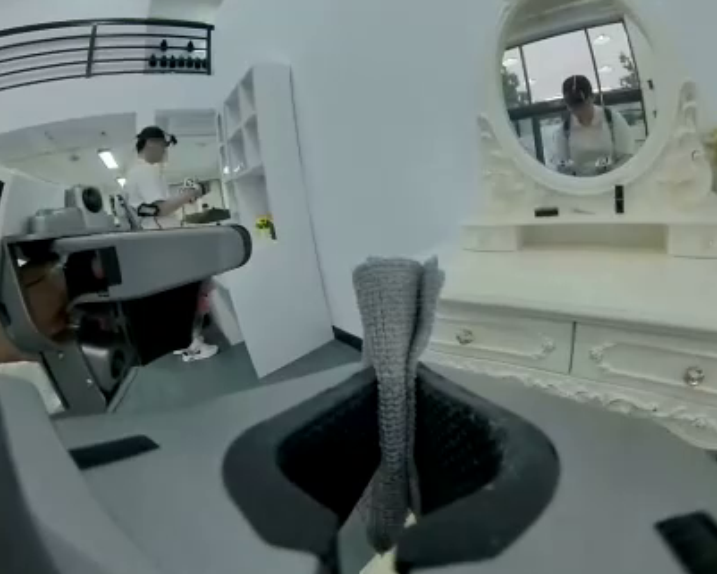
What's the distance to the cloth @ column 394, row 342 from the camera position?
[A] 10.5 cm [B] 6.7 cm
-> A
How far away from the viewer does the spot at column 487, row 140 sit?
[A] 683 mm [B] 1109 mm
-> A
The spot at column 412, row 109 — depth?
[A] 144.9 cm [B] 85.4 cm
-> B
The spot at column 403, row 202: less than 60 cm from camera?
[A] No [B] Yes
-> A
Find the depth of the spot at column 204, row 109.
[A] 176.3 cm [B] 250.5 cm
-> B
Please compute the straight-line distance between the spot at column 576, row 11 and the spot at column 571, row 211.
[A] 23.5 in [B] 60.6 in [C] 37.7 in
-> A
